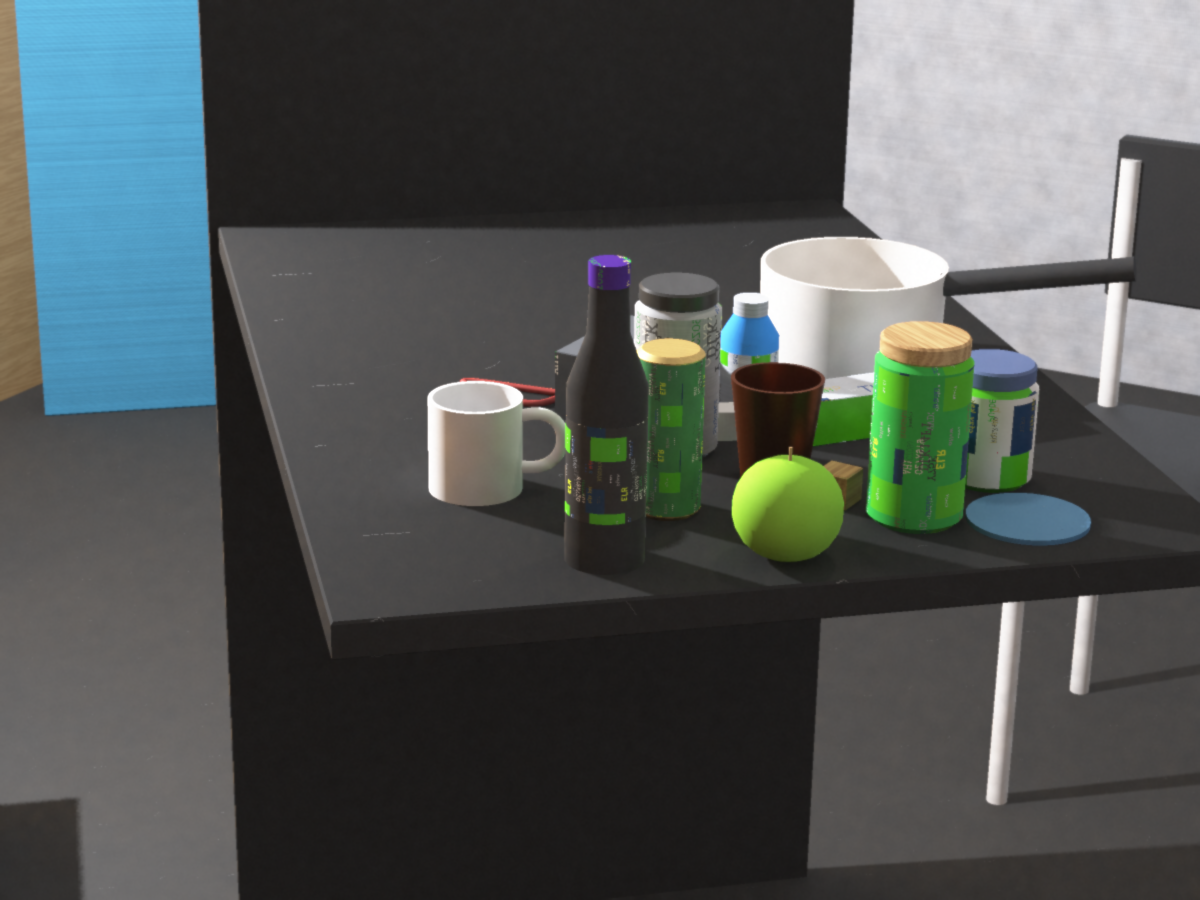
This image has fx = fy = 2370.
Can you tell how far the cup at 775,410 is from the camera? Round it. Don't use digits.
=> One hundred eighty-six centimetres
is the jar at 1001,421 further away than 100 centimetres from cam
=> Yes
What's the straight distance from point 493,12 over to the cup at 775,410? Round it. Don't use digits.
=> Eighty-eight centimetres
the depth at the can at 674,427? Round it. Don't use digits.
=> One hundred eighty-one centimetres
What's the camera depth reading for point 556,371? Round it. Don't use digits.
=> Two hundred centimetres
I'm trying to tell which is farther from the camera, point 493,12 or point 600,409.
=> Point 493,12
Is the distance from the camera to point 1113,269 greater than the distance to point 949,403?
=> Yes
